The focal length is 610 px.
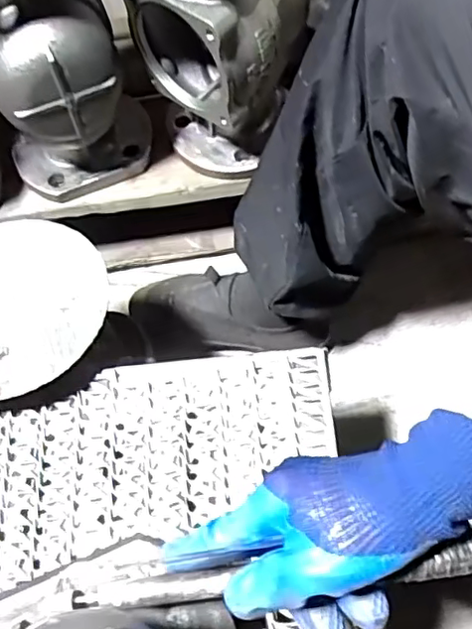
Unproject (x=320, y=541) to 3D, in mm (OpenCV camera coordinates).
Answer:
(40, 108, 283)

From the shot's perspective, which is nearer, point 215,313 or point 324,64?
point 324,64

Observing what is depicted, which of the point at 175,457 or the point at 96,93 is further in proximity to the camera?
the point at 96,93

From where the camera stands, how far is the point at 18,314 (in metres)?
0.490

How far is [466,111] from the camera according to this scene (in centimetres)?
34.6

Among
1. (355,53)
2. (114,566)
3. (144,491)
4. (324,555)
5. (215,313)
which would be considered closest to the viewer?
(324,555)

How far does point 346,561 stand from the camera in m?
0.277

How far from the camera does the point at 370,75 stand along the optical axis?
37.6cm

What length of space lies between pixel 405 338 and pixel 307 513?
0.463 m

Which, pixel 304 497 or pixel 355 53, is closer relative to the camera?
pixel 304 497

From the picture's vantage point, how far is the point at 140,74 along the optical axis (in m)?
0.776

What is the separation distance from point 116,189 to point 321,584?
1.686 ft

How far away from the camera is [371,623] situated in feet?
1.018

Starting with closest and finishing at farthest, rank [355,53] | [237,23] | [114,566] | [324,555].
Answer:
[324,555] < [114,566] < [355,53] < [237,23]

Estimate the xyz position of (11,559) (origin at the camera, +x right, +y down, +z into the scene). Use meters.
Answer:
(-0.163, 0.179, 0.439)

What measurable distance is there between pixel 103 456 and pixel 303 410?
0.522 ft

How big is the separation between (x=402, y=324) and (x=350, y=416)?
133 mm

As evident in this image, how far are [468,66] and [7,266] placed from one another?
37.8cm

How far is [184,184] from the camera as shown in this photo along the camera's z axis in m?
0.685

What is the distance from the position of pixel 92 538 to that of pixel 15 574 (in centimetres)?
6.0

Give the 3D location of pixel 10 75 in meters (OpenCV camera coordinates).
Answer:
(-0.193, -0.204, 0.534)

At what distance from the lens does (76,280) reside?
1.638 ft

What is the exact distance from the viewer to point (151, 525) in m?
0.438
